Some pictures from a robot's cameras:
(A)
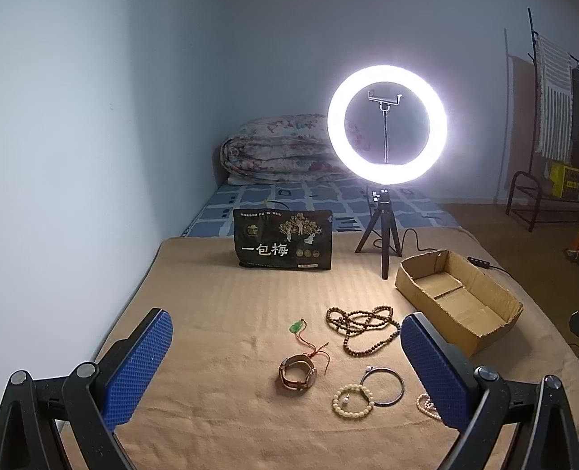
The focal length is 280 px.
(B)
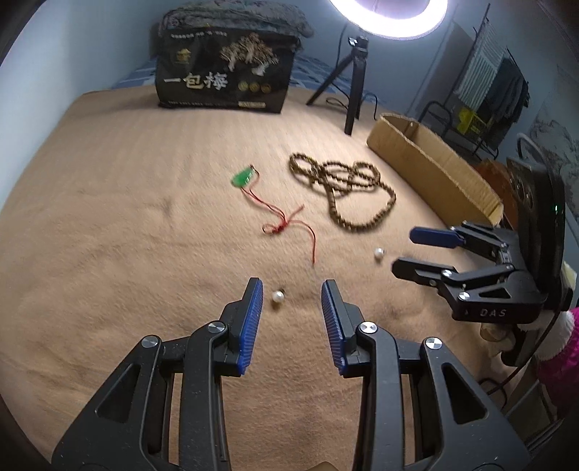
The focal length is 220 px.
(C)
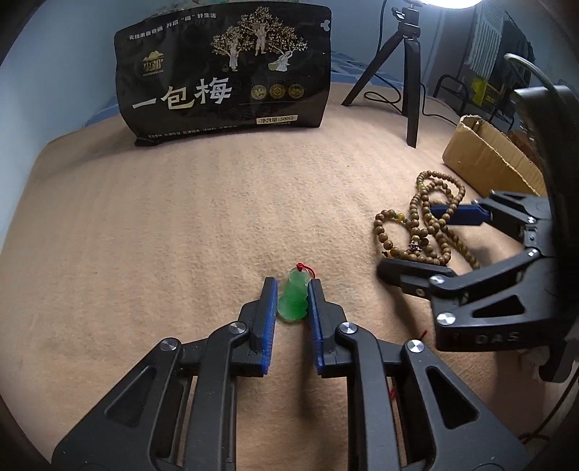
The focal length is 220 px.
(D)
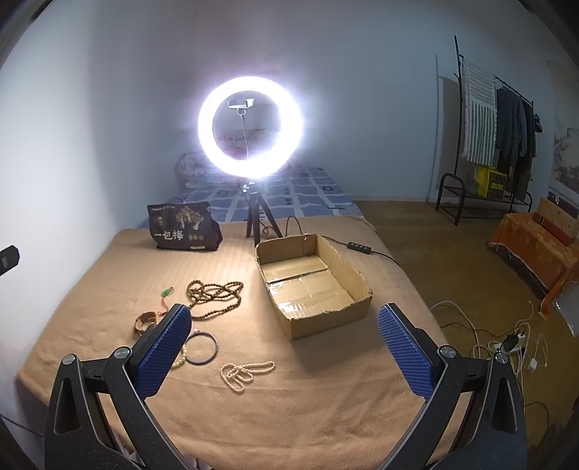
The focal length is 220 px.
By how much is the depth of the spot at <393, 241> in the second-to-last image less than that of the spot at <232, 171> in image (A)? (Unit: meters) 1.174 meters
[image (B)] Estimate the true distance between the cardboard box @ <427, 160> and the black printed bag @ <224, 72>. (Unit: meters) 0.345 meters
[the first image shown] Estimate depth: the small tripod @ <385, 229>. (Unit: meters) 0.622 meters
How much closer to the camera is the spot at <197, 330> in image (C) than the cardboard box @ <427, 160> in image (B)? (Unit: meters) 0.160 meters
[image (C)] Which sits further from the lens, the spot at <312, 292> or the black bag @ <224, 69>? The black bag @ <224, 69>
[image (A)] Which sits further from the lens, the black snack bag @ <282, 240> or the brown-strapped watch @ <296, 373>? The black snack bag
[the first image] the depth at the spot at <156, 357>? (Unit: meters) 0.091 meters
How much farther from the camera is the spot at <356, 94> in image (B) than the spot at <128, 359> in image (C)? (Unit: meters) 0.269 meters
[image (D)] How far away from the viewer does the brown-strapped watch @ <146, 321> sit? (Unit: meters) 0.389 meters
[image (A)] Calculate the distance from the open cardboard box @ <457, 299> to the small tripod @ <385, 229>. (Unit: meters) 0.236 meters
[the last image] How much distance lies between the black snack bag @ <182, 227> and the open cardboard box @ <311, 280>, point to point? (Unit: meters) 0.410 meters
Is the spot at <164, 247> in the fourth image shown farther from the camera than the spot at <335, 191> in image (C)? Yep
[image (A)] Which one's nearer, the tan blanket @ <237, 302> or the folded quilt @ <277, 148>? The tan blanket
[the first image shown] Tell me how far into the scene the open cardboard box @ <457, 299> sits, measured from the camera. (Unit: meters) 0.516 meters
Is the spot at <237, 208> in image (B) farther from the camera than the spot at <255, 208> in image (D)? Nope
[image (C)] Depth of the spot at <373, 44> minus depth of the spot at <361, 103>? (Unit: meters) 0.842 meters
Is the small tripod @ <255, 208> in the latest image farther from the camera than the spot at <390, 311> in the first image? Yep
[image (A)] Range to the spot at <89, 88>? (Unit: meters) 0.391 meters
